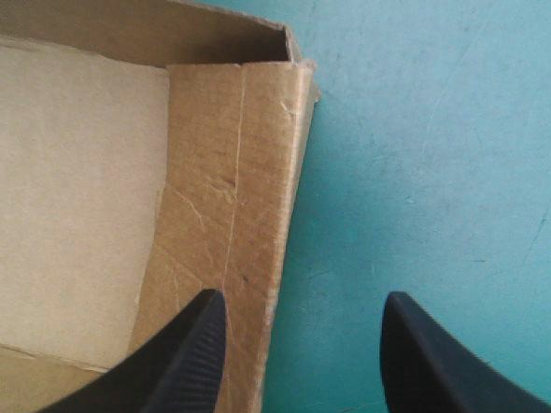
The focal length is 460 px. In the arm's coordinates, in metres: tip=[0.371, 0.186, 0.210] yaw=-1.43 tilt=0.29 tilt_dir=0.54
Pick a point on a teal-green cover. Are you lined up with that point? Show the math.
Teal-green cover: at (448, 140)
Where the gripper would land: (327, 239)
Offset right in the image: about 0.061 m
Offset up in the image: about 0.055 m
Image right, in the arm's axes = (cos(yaw), sin(yaw)) = (cos(-1.43), sin(-1.43)) = (0.140, -0.990)
Image up, in the arm's axes = (-sin(yaw), cos(yaw)) = (0.990, 0.140)
Move = offset right * image right + offset up * image up = 0.061 * (0.140, -0.990) + 0.055 * (0.990, 0.140) = (0.063, -0.053) m
New position = tip + move = (0.371, 0.186) + (0.063, -0.053) = (0.434, 0.133) m
Distance to move = sqrt(0.063^2 + (-0.053)^2) = 0.082 m
Lined up (within 0.02 m)? 0.082 >= 0.02, so no
